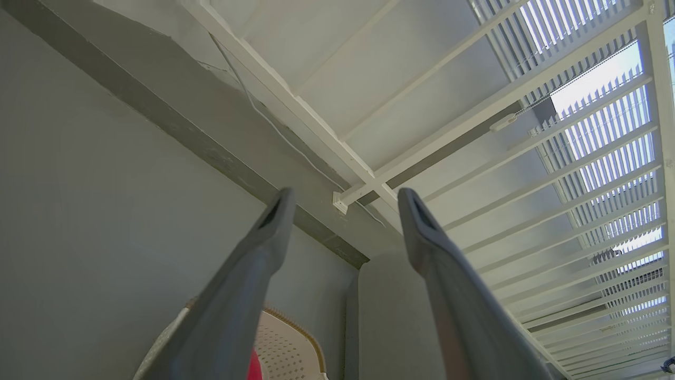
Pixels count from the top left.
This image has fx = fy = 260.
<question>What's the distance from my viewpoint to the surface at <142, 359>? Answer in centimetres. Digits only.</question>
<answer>38.3</answer>
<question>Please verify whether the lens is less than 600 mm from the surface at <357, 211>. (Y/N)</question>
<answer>N</answer>
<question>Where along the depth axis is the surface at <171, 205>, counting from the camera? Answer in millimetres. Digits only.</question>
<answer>548</answer>
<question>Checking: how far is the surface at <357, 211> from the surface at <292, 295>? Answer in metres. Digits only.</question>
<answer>0.462</answer>
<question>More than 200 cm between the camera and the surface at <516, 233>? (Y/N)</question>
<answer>N</answer>
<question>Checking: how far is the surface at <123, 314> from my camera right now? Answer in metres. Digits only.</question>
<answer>0.395</answer>
